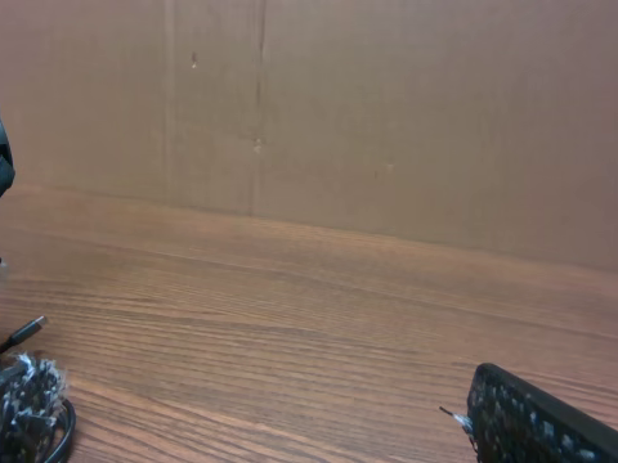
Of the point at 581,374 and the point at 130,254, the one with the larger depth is the point at 130,254.
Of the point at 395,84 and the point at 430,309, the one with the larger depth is the point at 395,84.
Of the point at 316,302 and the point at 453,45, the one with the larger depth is the point at 453,45.
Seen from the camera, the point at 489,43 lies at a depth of 0.523 m.
